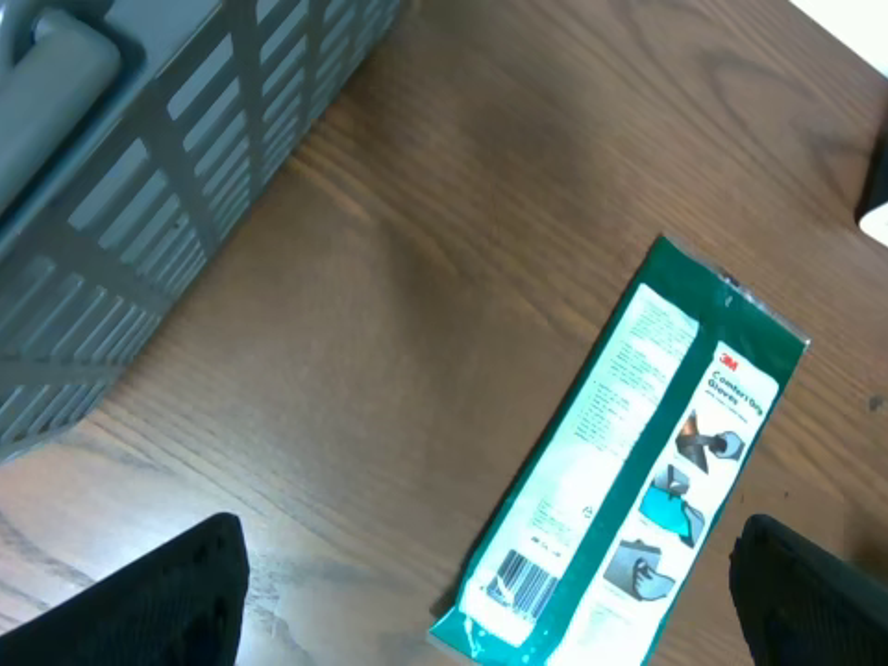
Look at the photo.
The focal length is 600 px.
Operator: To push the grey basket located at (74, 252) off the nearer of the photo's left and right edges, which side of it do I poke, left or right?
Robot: right
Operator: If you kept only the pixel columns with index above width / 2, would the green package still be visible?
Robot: yes
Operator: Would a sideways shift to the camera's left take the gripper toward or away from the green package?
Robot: away from
